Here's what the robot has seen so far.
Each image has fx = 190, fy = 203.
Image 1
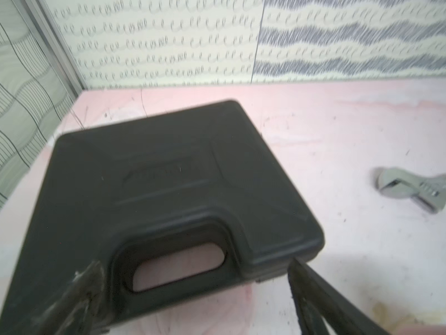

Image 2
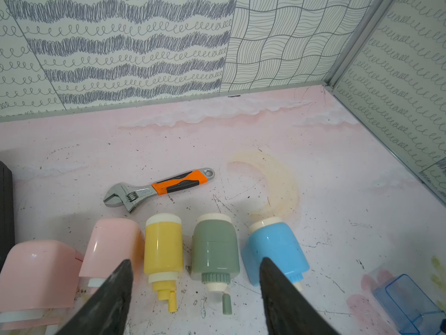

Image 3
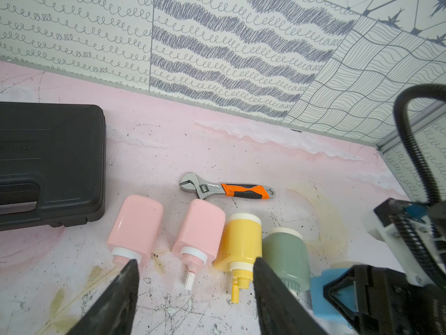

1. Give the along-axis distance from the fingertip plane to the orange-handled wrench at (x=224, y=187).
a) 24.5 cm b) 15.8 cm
a
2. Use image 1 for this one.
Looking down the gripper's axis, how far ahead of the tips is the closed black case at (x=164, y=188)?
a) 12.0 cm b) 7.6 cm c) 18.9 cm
b
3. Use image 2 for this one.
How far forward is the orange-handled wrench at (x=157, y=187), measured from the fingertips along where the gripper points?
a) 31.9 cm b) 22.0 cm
b
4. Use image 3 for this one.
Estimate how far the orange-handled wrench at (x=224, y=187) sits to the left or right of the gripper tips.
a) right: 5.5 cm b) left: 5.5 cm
a
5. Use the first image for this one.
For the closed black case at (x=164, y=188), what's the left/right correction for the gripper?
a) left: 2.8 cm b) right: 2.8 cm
a
